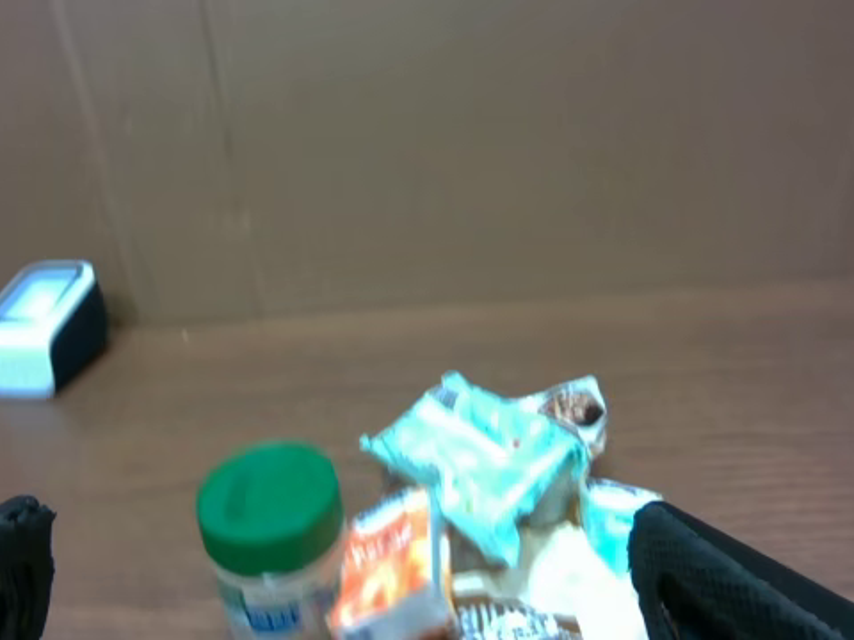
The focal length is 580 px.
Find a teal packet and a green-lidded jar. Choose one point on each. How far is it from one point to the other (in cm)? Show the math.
Teal packet: pixel (468, 445), depth ≈ 30.4 cm
Green-lidded jar: pixel (271, 505), depth ≈ 25.1 cm
Gap in the image plane ≈ 9.7 cm
Depth gap = 30.4 − 25.1 = 5.3 cm
Total distance = √(gap in the image plane² + depth gap²) = √(9.7² + 5.3²) = 11.1 cm
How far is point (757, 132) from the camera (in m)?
0.53
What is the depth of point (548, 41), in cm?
51.4
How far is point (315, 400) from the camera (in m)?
0.48
